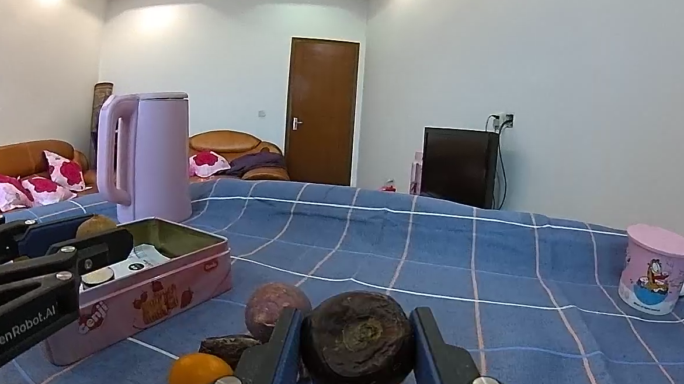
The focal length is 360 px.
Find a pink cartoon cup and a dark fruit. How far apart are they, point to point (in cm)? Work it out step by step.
Pink cartoon cup: pixel (658, 281), depth ≈ 28.9 cm
Dark fruit: pixel (356, 339), depth ≈ 10.3 cm
Difference in the image plane ≈ 34.3 cm
Depth difference = 28.9 - 10.3 = 18.6 cm
Straight-line distance = sqrt(difference in the image plane^2 + depth difference^2) = sqrt(34.3^2 + 18.6^2) = 39.0 cm
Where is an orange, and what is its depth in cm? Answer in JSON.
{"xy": [194, 371], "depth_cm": 17.0}
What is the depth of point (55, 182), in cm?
215.3
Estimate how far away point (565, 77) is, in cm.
122.2
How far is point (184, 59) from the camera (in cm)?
378.9
